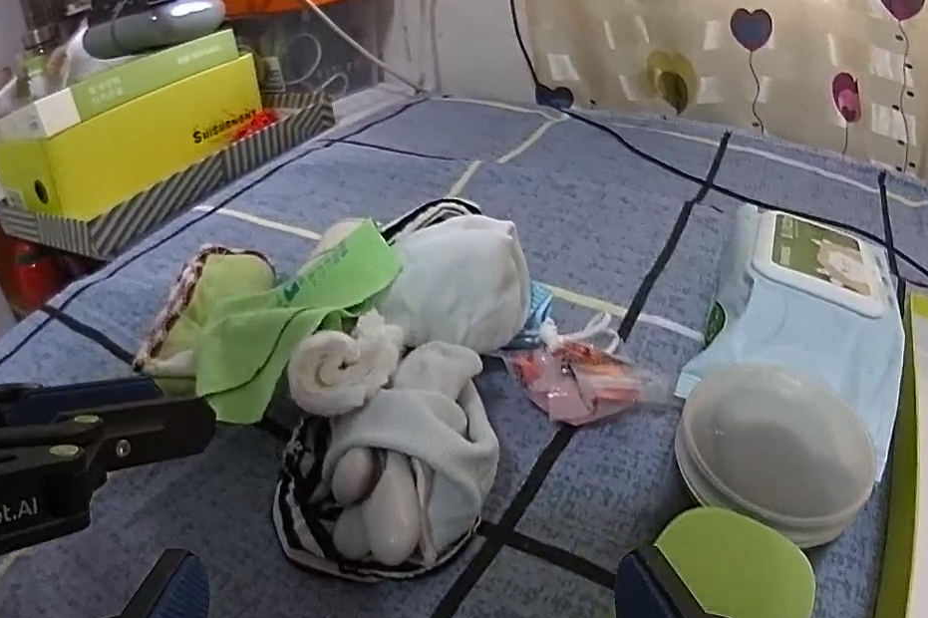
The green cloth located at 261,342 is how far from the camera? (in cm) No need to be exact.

It's 25 centimetres away.

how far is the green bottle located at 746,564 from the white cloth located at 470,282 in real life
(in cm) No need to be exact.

That's roughly 14 centimetres.

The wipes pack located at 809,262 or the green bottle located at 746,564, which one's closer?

The green bottle sits closer.

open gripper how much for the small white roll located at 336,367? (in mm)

Around 27 millimetres across.

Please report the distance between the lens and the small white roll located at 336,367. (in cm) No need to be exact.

Estimated at 20 centimetres.

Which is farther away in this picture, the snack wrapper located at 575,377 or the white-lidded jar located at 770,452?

That would be the snack wrapper.

